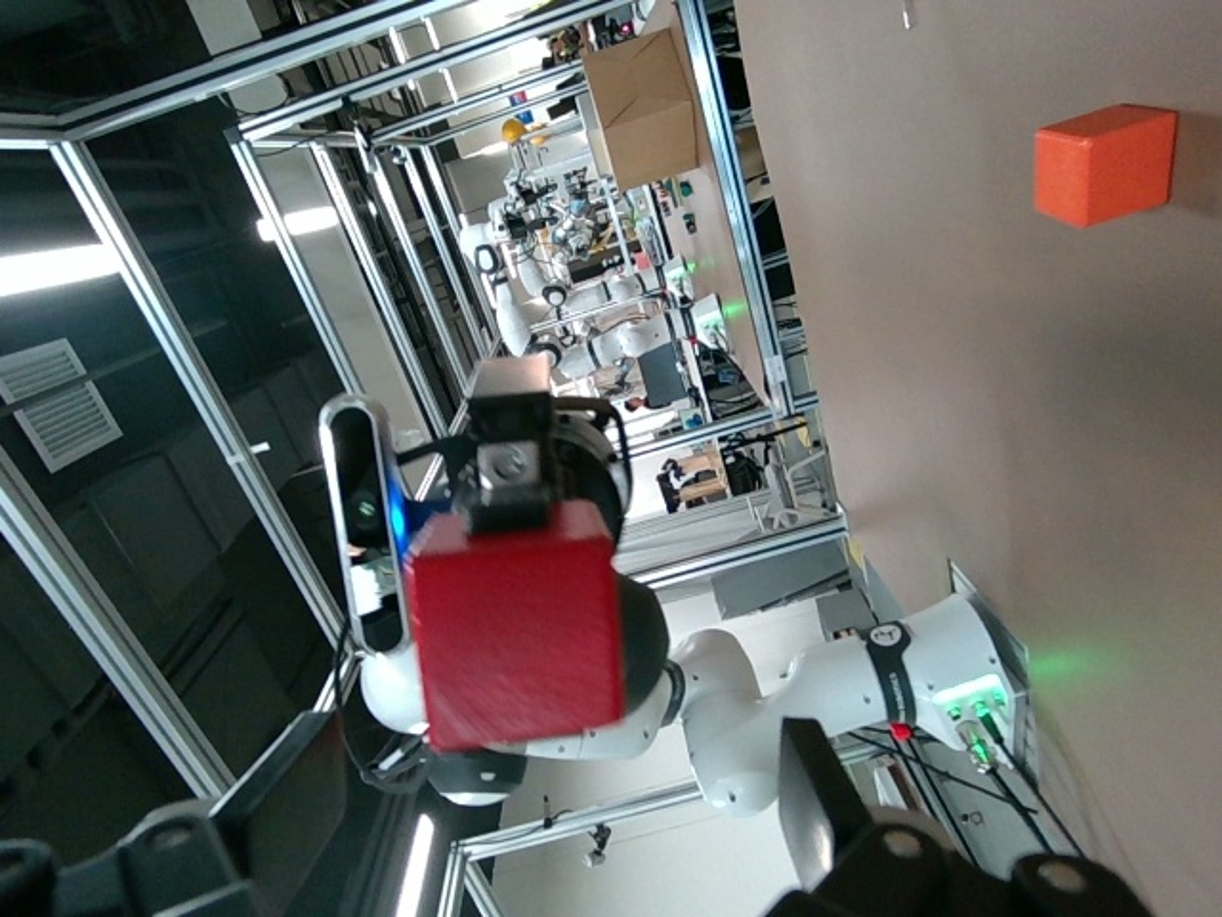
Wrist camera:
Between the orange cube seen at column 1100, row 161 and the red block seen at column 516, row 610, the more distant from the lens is the orange cube.
